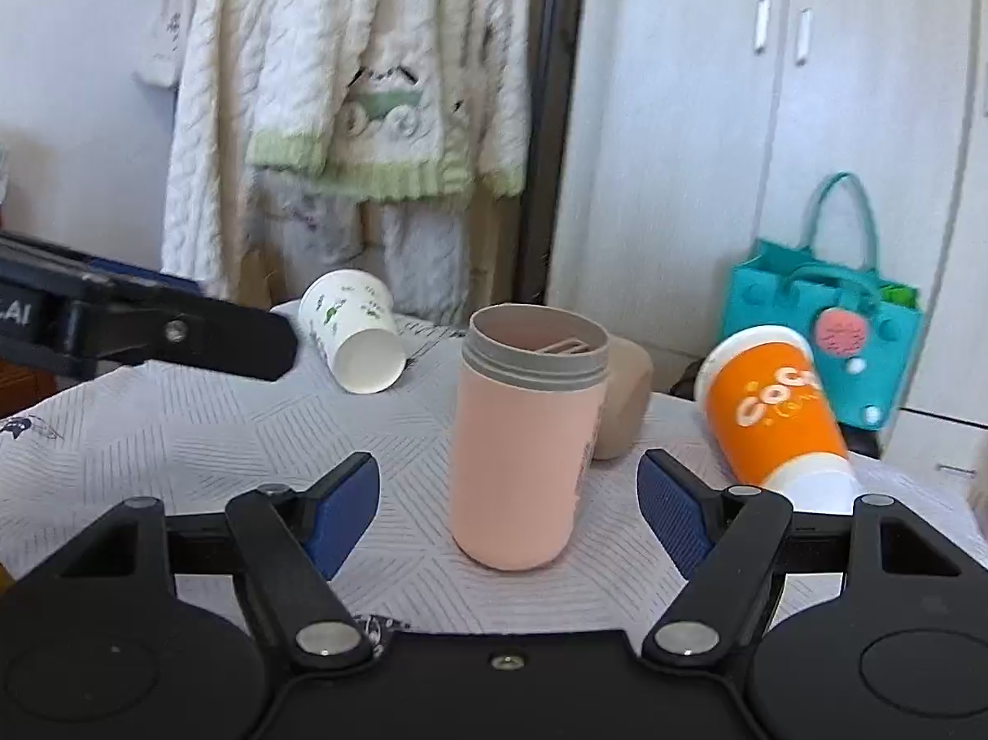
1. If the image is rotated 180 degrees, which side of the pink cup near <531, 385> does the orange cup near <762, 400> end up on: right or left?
Left
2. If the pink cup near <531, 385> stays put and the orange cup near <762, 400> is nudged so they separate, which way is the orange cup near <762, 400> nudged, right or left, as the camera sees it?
Right
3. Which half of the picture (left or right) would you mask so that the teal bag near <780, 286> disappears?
Right
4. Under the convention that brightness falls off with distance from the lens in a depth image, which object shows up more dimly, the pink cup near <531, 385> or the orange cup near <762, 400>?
The orange cup
